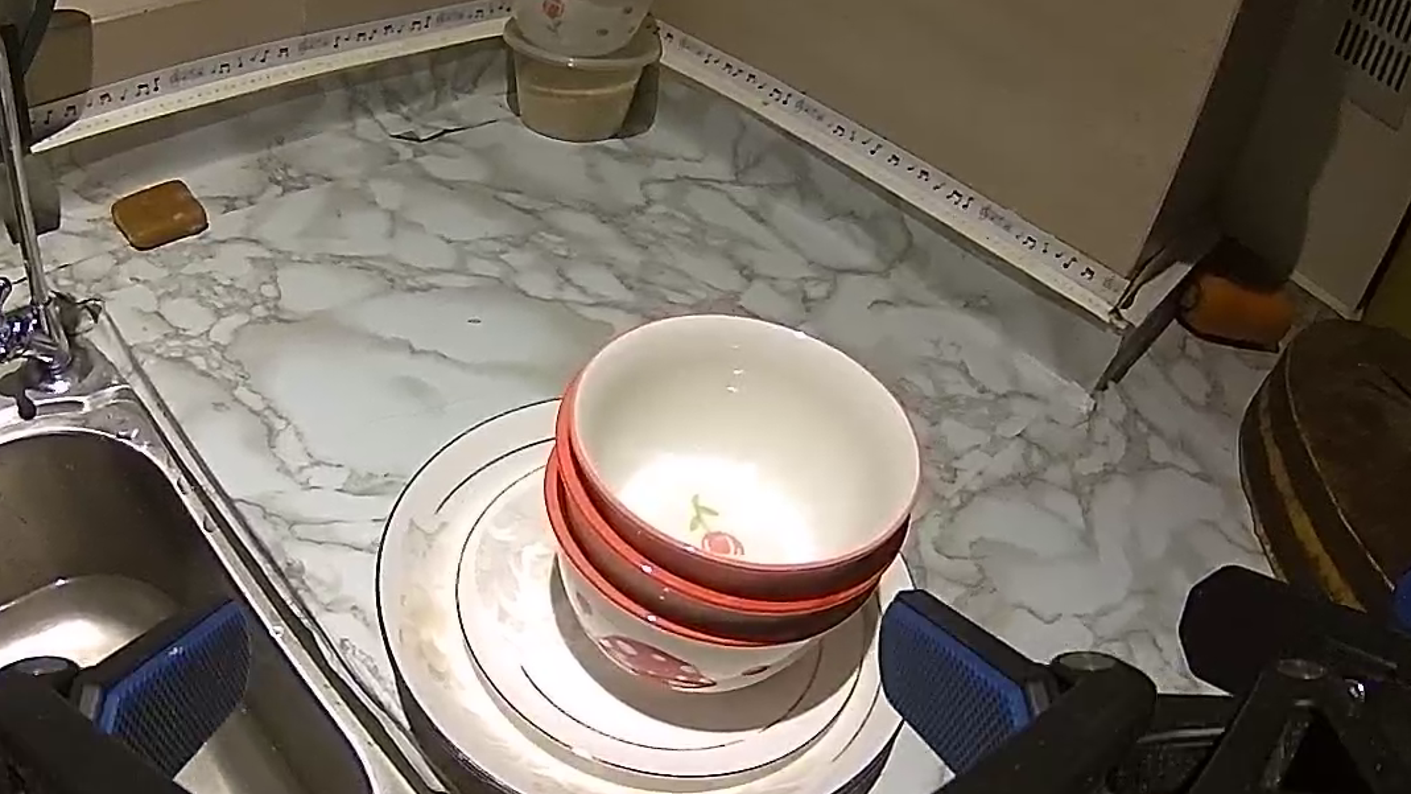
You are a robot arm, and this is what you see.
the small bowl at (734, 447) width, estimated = 114 millimetres
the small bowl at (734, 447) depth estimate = 355 millimetres
